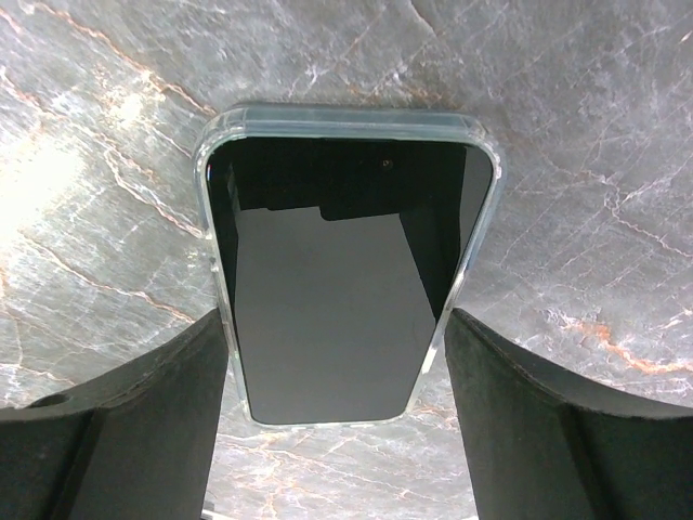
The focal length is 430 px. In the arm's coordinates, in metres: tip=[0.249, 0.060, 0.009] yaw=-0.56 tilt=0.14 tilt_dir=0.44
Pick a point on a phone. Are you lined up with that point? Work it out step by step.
Phone: at (347, 271)
Spot straight below the gripper: (339, 320)
Gap right in the image ≈ 0.002 m
Gap up in the image ≈ 0.027 m
Image right, in the arm's axes = (cos(yaw), sin(yaw)) = (cos(-0.56), sin(-0.56)) = (0.847, -0.531)
Image up, in the arm's axes = (-sin(yaw), cos(yaw)) = (0.531, 0.847)
Move = gap right · image right + gap up · image up = 0.002 · (0.847, -0.531) + 0.027 · (0.531, 0.847) = (0.016, 0.022) m
Target = tip + move = (0.249, 0.060) + (0.016, 0.022) = (0.265, 0.082) m
Distance to move = √(0.016² + 0.022²) = 0.027 m
Lined up (within 0.02 m)? 0.027 ≥ 0.02, so no
